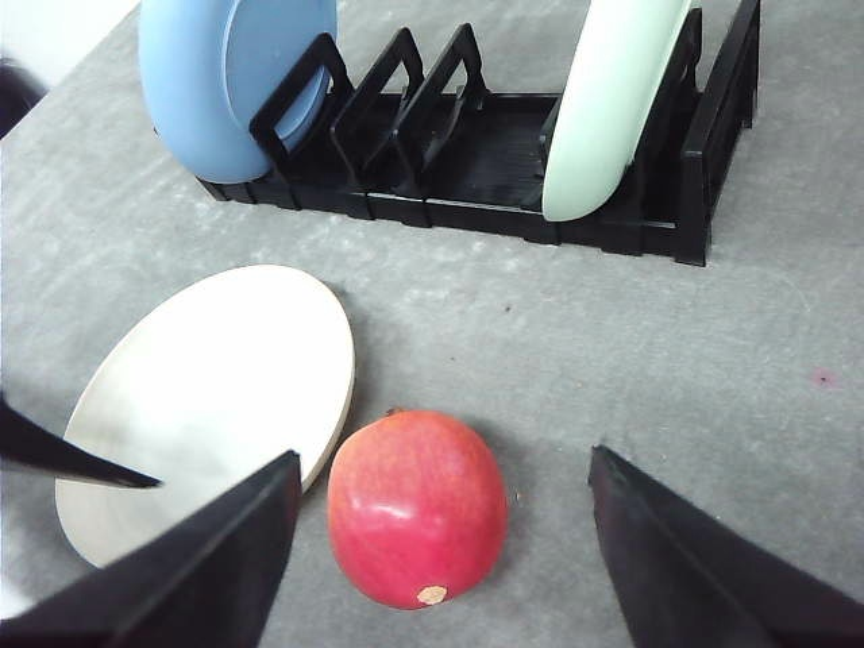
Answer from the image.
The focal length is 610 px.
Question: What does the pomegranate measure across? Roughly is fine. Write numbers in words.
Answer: Seven centimetres.

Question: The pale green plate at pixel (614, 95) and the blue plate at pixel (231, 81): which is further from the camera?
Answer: The blue plate.

